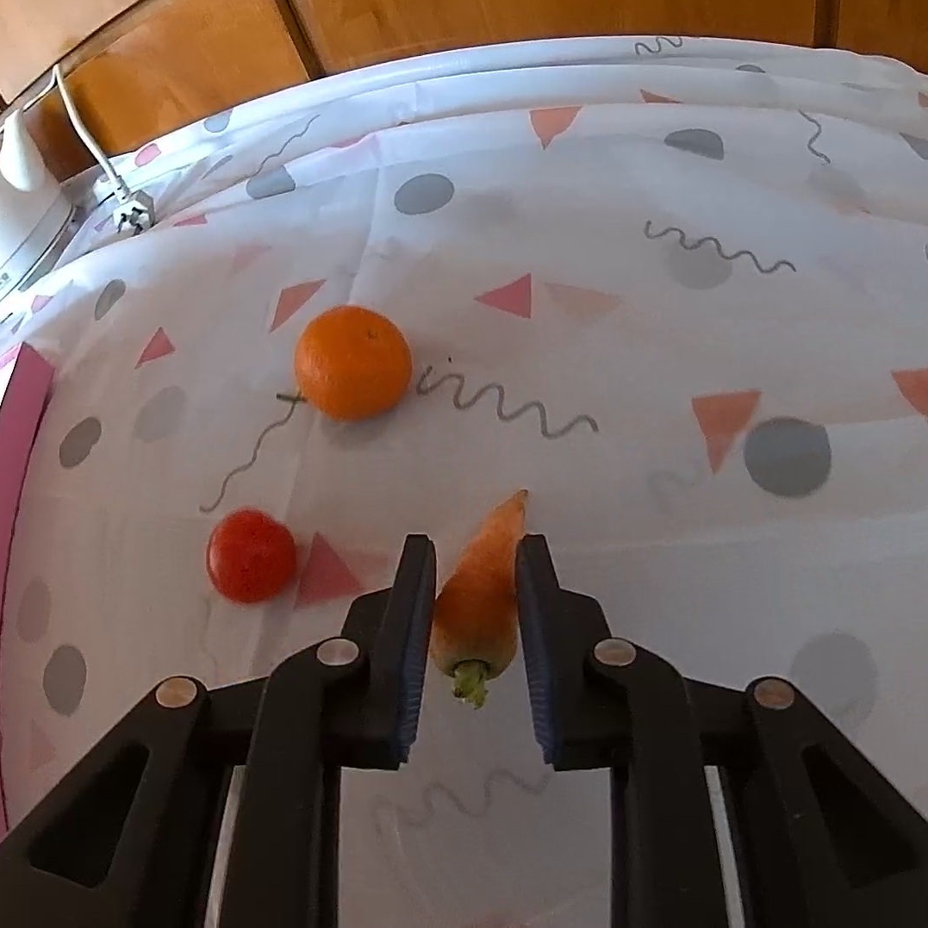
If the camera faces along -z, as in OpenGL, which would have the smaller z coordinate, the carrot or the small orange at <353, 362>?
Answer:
The small orange.
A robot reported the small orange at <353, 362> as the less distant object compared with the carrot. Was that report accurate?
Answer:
No.
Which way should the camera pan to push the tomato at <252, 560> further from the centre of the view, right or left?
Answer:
Right.
